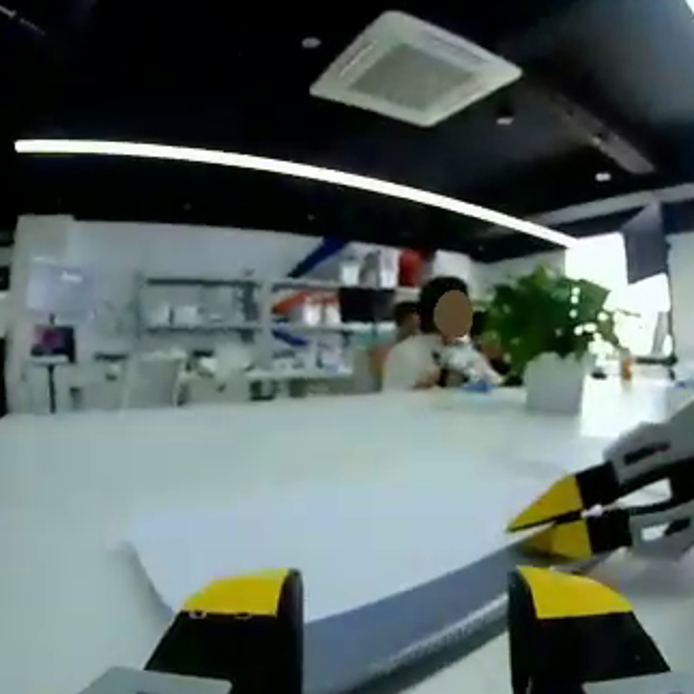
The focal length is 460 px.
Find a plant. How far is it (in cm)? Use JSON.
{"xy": [551, 321], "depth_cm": 90.8}
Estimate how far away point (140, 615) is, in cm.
18.0
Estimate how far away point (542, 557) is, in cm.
23.2
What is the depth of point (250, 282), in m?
5.310
